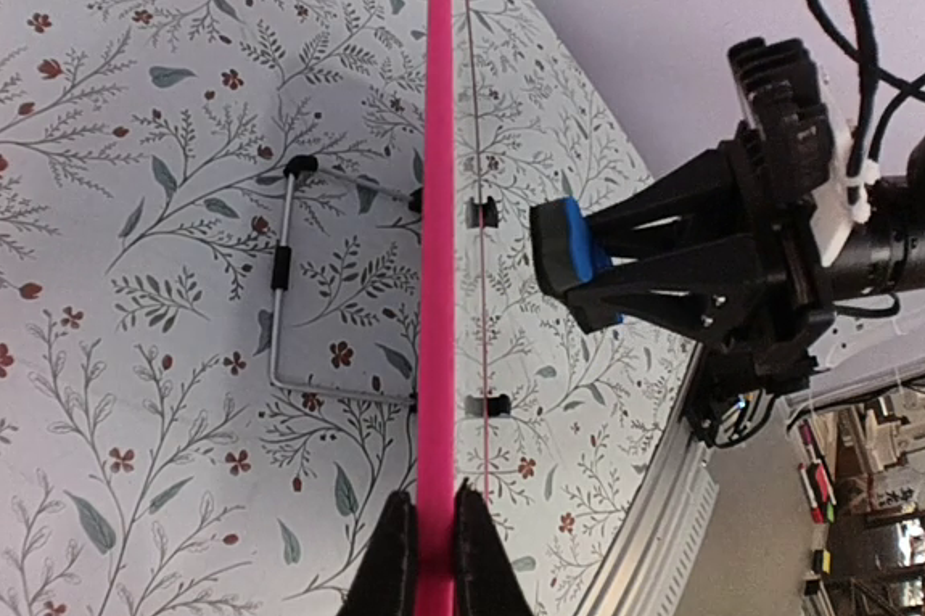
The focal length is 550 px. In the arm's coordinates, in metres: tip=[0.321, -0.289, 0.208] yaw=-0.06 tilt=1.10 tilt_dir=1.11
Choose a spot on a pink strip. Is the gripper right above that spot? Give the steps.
Pink strip: pixel (435, 486)
Spot straight below the gripper: (187, 495)
Offset right in the image: about -0.007 m, ignoring height (the point only appears right of the landing spot because of the viewpoint)
Offset up in the image: about 0.004 m
Image right, in the arm's axes = (cos(yaw), sin(yaw)) = (cos(-0.06), sin(-0.06)) = (0.998, -0.060)
Image up, in the arm's axes = (-sin(yaw), cos(yaw)) = (0.060, 0.998)
Move = offset right * image right + offset up * image up = -0.007 * (0.998, -0.060) + 0.004 * (0.060, 0.998) = (-0.007, 0.004) m
Goal = tip + move = (0.321, -0.289) + (-0.007, 0.004) = (0.314, -0.285) m
Distance to move = sqrt((-0.007)^2 + 0.004^2) = 0.008 m
Lined up (within 0.02 m)? 0.008 < 0.02, so yes
